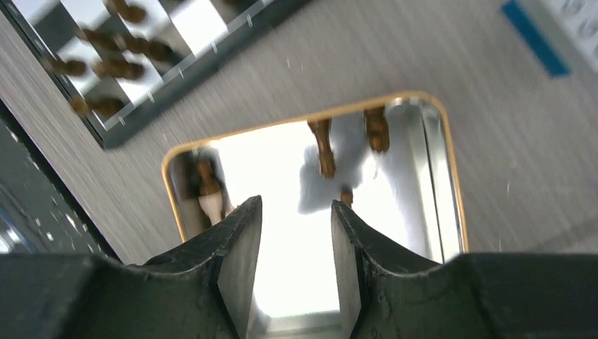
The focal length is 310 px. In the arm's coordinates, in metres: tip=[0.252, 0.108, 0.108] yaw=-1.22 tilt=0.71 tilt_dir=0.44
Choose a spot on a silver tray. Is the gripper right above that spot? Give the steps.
Silver tray: pixel (401, 180)
Spot straight below the gripper: (306, 170)
Offset right in the picture ~ 0.074 m
Offset up in the picture ~ -0.006 m
Picture right, in the arm's axes = (cos(yaw), sin(yaw)) = (cos(-1.22), sin(-1.22)) = (0.344, -0.939)
Picture up, in the arm's axes = (-sin(yaw), cos(yaw)) = (0.939, 0.344)
Move = offset right * picture right + offset up * picture up = 0.074 * (0.344, -0.939) + (-0.006) * (0.939, 0.344) = (0.020, -0.072) m
Goal = tip + move = (0.252, 0.108) + (0.020, -0.072) = (0.272, 0.036) m
Distance to move = sqrt(0.020**2 + (-0.072)**2) = 0.075 m
Lined up (within 0.02 m)? 0.075 >= 0.02, so no
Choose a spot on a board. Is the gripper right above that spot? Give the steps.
Board: pixel (204, 27)
Spot straight below the gripper: (306, 170)
Offset right in the picture ~ -0.075 m
Offset up in the picture ~ 0.107 m
Picture right, in the arm's axes = (cos(yaw), sin(yaw)) = (cos(-1.22), sin(-1.22)) = (0.344, -0.939)
Picture up, in the arm's axes = (-sin(yaw), cos(yaw)) = (0.939, 0.344)
Move = offset right * picture right + offset up * picture up = -0.075 * (0.344, -0.939) + 0.107 * (0.939, 0.344) = (0.075, 0.107) m
Goal = tip + move = (0.252, 0.108) + (0.075, 0.107) = (0.327, 0.215) m
Distance to move = sqrt(0.075**2 + 0.107**2) = 0.131 m
Lined up (within 0.02 m)? 0.131 >= 0.02, so no
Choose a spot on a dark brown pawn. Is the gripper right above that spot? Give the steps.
Dark brown pawn: pixel (117, 68)
Spot straight below the gripper: (306, 170)
Offset right in the picture ~ -0.127 m
Offset up in the picture ~ 0.075 m
Picture right, in the arm's axes = (cos(yaw), sin(yaw)) = (cos(-1.22), sin(-1.22)) = (0.344, -0.939)
Picture up, in the arm's axes = (-sin(yaw), cos(yaw)) = (0.939, 0.344)
Move = offset right * picture right + offset up * picture up = -0.127 * (0.344, -0.939) + 0.075 * (0.939, 0.344) = (0.027, 0.145) m
Goal = tip + move = (0.252, 0.108) + (0.027, 0.145) = (0.279, 0.253) m
Distance to move = sqrt(0.027**2 + 0.145**2) = 0.147 m
Lined up (within 0.02 m)? 0.147 >= 0.02, so no
